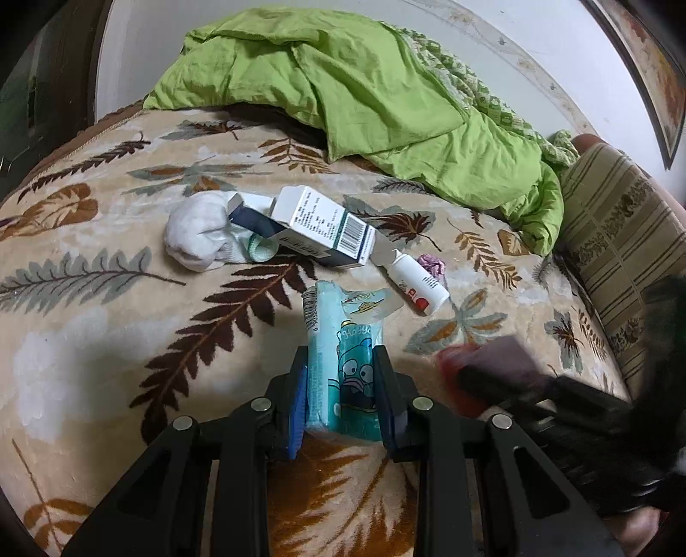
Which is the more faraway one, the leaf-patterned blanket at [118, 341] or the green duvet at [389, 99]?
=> The green duvet, it's more distant.
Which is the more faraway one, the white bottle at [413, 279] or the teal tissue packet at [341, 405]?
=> The white bottle, it's more distant.
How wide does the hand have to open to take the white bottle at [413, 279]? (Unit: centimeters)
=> The white bottle at [413, 279]: about 3.0 centimeters.
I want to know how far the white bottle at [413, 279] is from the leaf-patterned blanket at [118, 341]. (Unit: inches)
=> Looks like 9.5 inches.
